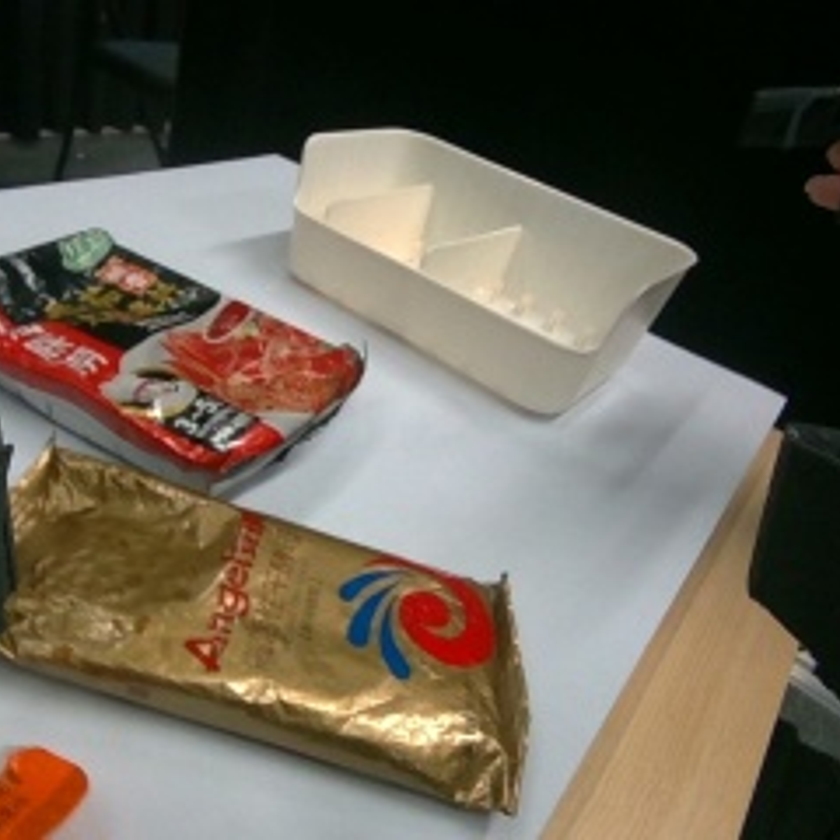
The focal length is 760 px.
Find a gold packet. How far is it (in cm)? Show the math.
Location: (215, 614)
Edge pixels: (239, 732), (300, 528)
Apparent size = √((300 - 239)² + (732 - 528)²) = 213 px
Physical size ≈ 7.4 cm
Depth = focal length × physical size / apparent size = 760 × 7.4 / 213 = 26.4 cm
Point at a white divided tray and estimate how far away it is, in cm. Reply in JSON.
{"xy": [488, 267], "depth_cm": 52.6}
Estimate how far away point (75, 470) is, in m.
0.287
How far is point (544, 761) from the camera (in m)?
0.258
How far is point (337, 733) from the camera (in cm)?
23.0
